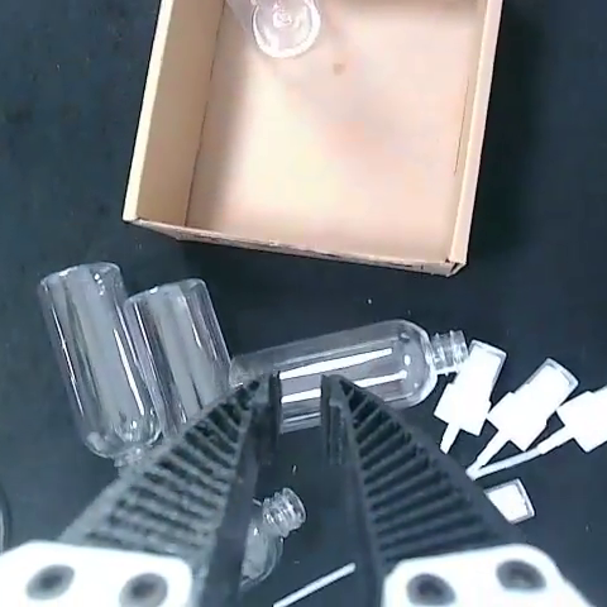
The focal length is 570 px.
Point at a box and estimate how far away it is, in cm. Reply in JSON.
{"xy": [339, 151], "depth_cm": 30.0}
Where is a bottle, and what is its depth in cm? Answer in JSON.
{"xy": [390, 357], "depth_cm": 27.7}
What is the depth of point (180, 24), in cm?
28.0
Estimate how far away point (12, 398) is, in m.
0.330
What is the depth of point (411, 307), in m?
0.290
